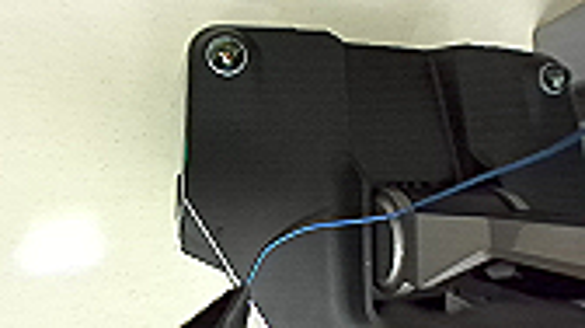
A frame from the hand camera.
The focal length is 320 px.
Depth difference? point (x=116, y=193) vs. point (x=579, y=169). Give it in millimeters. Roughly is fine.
134 mm
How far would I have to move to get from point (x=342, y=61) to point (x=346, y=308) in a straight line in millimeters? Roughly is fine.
333 mm
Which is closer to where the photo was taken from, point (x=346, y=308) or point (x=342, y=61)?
point (x=346, y=308)
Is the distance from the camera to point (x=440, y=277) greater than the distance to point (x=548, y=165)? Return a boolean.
false
